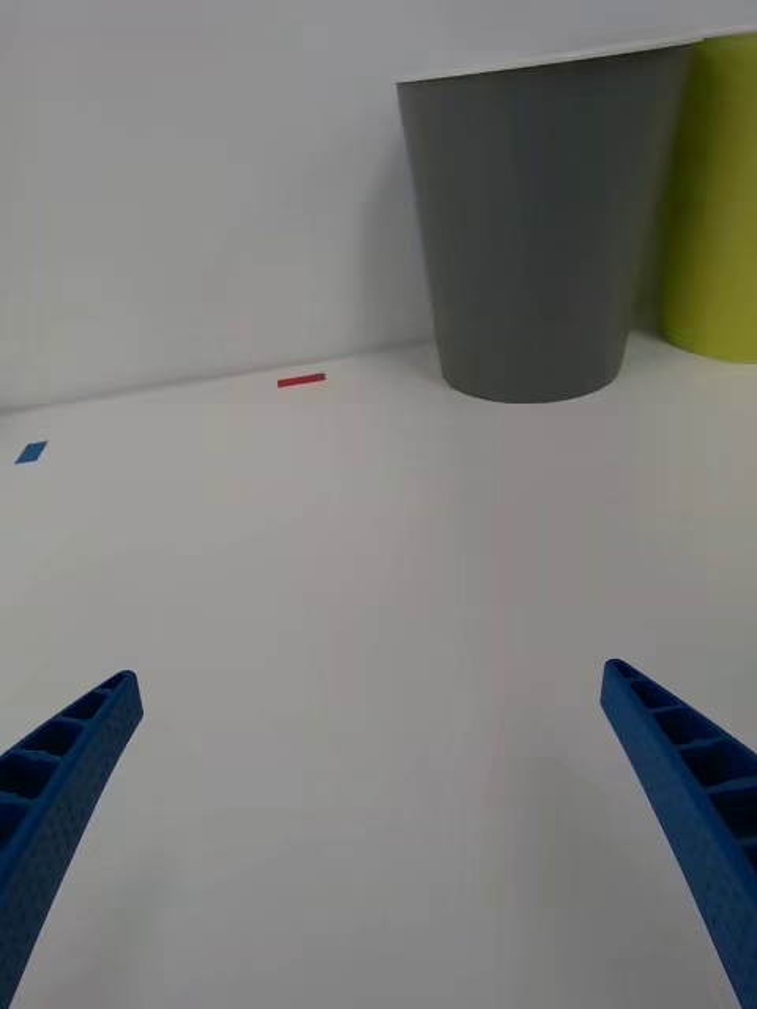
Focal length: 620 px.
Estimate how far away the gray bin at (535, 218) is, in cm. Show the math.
True span ≈ 23.3 cm
Edges: (543, 63), (587, 391)
Apparent span = √((587 - 543)² + (391 - 63)²) = 331 px
Distance from the camera = focal length · true span / apparent span = 620 · 23.3 / 331 = 43.6 cm
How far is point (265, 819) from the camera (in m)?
0.226
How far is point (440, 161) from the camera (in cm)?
42.3
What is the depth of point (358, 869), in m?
0.206
